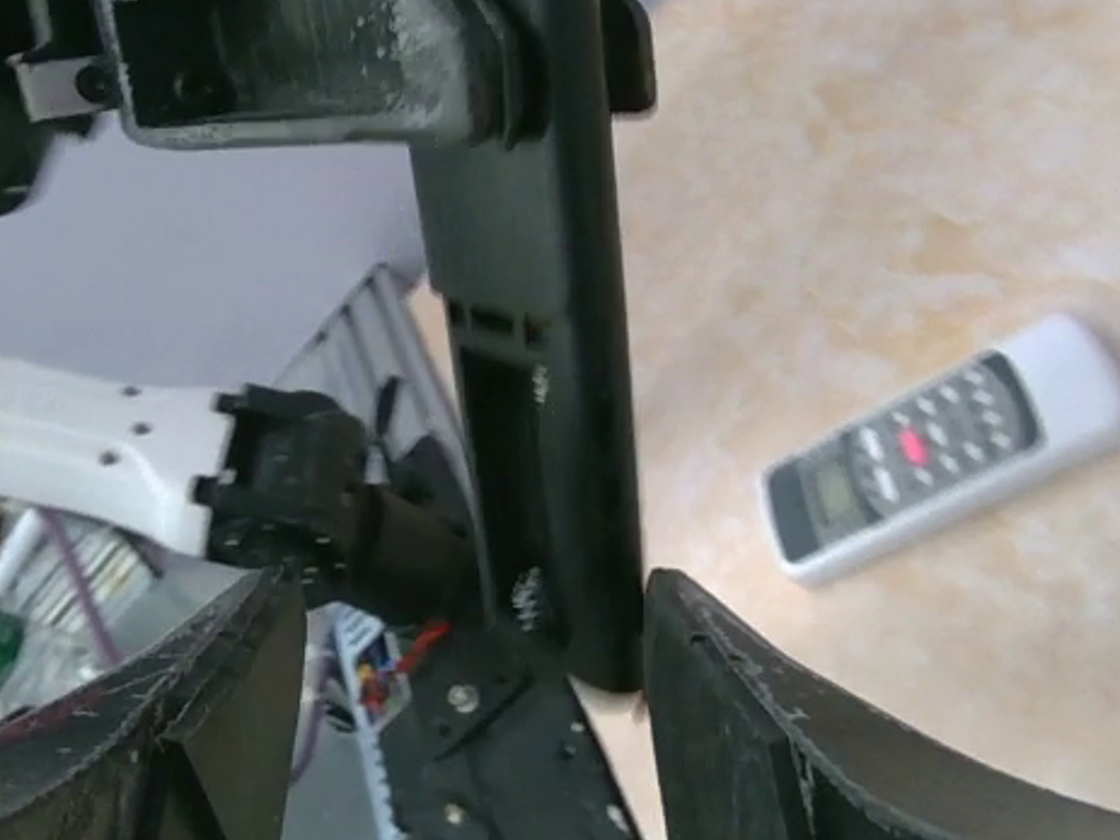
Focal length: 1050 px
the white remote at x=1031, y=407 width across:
5.0 centimeters
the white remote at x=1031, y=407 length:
13.2 centimeters
